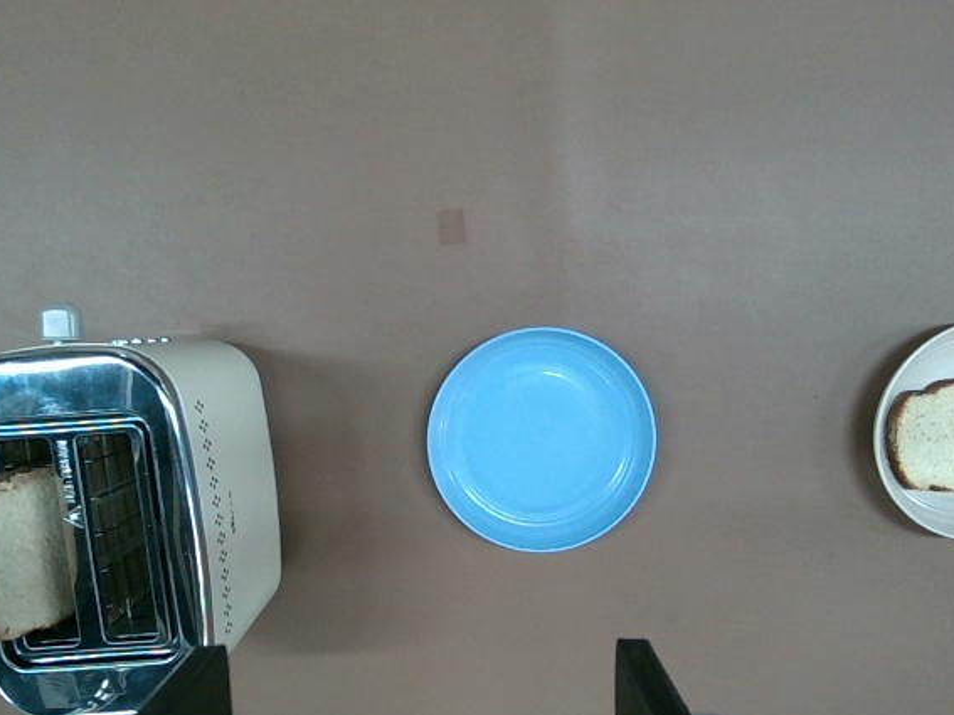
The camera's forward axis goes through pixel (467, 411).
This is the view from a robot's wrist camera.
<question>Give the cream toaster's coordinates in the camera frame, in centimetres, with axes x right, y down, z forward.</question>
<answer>-17.3, 5.5, 45.6</answer>
